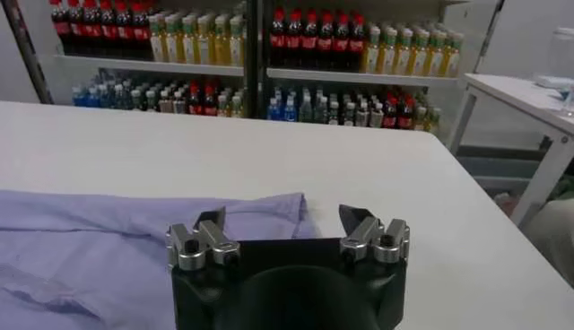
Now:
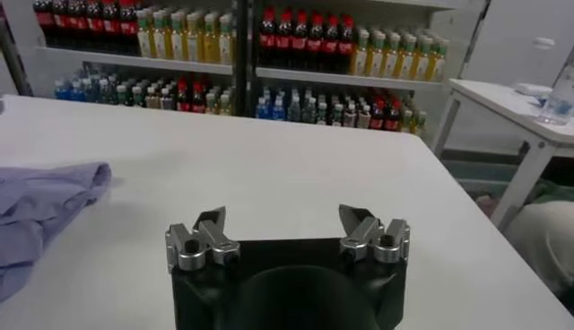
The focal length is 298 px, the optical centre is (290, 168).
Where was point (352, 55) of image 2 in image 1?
[364, 52]
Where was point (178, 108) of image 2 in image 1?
[191, 110]
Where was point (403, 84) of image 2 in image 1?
[416, 81]
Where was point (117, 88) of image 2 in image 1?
[132, 93]
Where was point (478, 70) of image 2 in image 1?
[495, 64]
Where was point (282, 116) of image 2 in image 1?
[293, 116]
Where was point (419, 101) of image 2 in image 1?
[433, 98]
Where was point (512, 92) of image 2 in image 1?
[532, 86]
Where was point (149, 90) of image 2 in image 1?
[162, 93]
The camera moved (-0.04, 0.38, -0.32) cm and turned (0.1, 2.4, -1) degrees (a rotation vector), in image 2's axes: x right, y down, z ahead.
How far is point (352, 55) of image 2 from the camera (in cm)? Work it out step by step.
Match in image 1: (364, 52)
Lens distortion: small
Corrected for the turn = (364, 52) rotated by (-0.1, -2.4, 1) degrees = (353, 55)
Parallax in x = 353 - 352 = 1 px, too small to triangulate
Depth by eye: about 136.8 cm
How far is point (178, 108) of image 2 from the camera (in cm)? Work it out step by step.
Match in image 1: (191, 110)
Lens distortion: small
Corrected for the turn = (191, 110) rotated by (-0.1, -2.4, 1) degrees = (178, 108)
Parallax in x = 178 - 178 = 0 px, too small to triangulate
Depth by eye: about 145.9 cm
